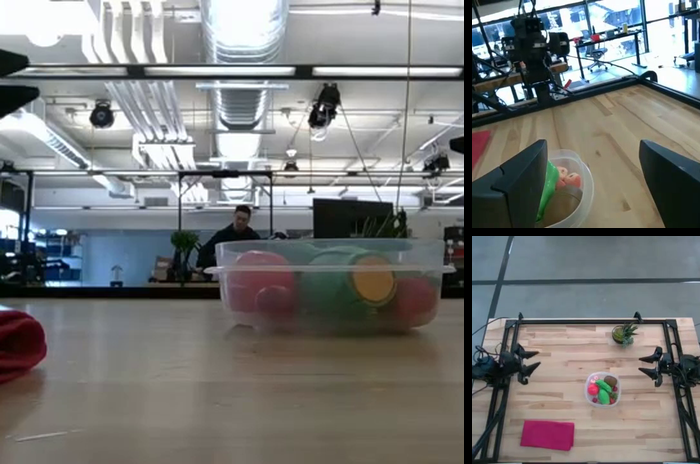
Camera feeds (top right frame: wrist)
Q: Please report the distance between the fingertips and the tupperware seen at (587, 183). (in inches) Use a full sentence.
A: The gap between the jaw tips and the tupperware seen at (587, 183) is about 7.7 inches.
